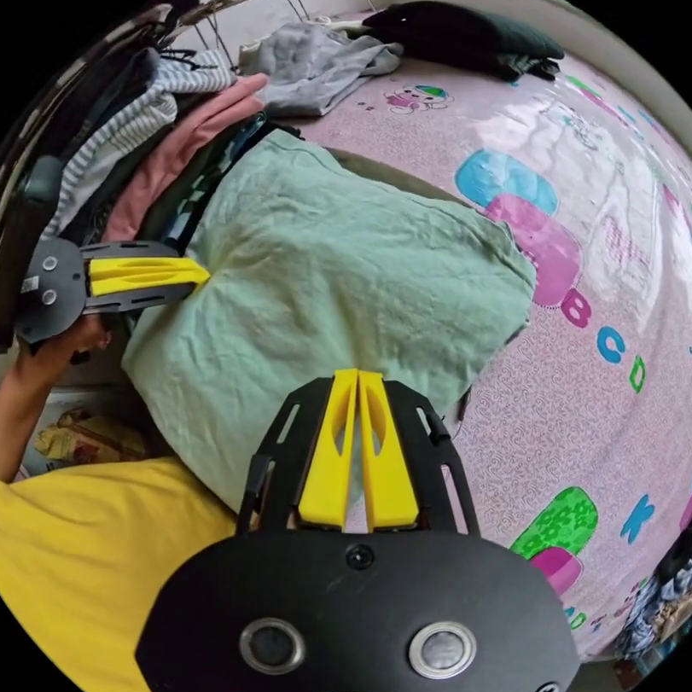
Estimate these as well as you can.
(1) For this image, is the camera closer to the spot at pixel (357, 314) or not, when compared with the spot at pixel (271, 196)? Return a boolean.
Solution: True
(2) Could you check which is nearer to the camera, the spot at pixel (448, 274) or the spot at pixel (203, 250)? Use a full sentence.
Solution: The spot at pixel (448, 274) and the spot at pixel (203, 250) differ in depth, and the closer of them is the spot at pixel (448, 274).
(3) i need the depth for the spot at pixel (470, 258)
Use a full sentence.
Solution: Seen from the camera, the spot at pixel (470, 258) lies at a depth of 21.7cm.
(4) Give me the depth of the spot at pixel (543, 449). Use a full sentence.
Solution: Seen from the camera, the spot at pixel (543, 449) lies at a depth of 21.8cm.
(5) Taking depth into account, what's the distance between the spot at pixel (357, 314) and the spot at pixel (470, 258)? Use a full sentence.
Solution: The distance from the spot at pixel (357, 314) to the spot at pixel (470, 258) is 13.1cm.
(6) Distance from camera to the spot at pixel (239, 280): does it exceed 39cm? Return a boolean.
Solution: False
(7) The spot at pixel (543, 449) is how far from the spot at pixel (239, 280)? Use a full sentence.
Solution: The distance from the spot at pixel (239, 280) to the spot at pixel (543, 449) is 40.3cm.
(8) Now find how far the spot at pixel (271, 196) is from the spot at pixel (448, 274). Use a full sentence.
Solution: The spot at pixel (271, 196) lies at a distance from the spot at pixel (448, 274) of about 21.4cm.
